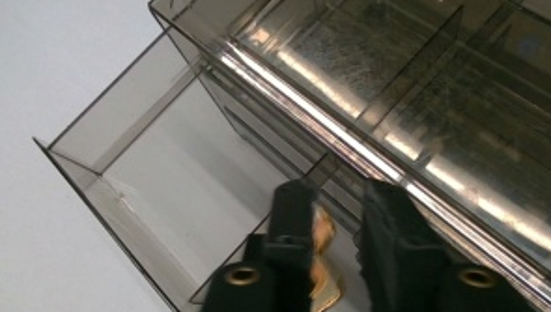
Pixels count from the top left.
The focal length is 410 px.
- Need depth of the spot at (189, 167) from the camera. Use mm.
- 240mm
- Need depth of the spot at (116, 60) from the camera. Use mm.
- 288mm
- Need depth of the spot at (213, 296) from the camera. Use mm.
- 63mm
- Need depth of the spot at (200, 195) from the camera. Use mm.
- 231mm
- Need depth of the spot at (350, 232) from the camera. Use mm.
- 200mm
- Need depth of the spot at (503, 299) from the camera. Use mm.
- 59mm
